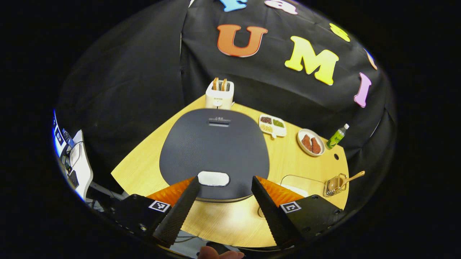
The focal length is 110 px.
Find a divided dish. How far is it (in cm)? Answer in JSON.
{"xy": [273, 125], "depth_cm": 58.4}
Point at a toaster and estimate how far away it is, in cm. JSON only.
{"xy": [219, 95], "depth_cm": 43.4}
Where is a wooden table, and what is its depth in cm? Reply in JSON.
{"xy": [144, 168], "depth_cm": 29.6}
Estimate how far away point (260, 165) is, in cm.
20.7
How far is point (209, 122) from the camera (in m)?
0.270
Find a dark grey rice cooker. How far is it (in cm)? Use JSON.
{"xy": [214, 147], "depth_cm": 22.6}
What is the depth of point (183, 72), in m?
0.716
